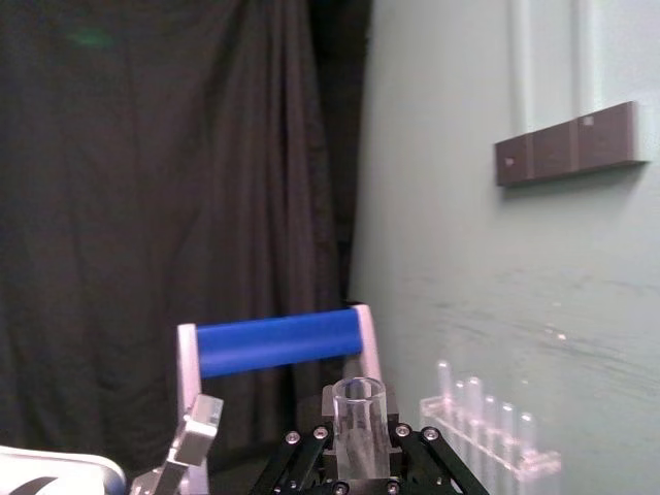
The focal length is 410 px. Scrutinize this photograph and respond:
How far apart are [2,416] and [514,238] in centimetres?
136.7

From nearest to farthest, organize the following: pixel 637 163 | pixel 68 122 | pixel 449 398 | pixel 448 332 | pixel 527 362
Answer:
pixel 449 398 → pixel 637 163 → pixel 527 362 → pixel 448 332 → pixel 68 122

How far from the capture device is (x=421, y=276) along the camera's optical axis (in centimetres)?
112.2

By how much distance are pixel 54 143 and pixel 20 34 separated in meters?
0.301

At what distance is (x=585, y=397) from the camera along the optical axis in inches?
27.57

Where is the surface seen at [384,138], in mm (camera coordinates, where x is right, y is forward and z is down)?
(154, 1254, -357)

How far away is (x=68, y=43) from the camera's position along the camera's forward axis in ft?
3.644

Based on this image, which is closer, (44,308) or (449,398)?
(449,398)

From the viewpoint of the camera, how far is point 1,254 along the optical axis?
1.083 metres

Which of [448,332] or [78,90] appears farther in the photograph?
[78,90]

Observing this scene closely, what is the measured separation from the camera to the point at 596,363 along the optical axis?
0.678m

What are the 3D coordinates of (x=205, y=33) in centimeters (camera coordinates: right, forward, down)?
(-37.5, 117.6, -64.5)

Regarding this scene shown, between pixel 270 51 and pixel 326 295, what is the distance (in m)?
0.694

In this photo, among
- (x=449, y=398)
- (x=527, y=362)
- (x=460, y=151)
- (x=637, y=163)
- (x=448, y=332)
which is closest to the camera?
(x=449, y=398)

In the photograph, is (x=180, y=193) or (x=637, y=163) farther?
(x=180, y=193)

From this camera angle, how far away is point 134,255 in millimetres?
1145

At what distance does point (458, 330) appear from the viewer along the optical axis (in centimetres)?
99.4

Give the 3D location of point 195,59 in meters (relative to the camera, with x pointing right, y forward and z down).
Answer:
(-0.403, 1.171, -0.566)

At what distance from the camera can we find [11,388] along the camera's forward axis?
1088 millimetres

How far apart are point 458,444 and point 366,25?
124.6cm

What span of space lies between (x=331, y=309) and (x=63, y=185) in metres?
0.821

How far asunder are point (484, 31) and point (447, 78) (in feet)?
0.444

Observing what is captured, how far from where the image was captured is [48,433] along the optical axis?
1105 mm
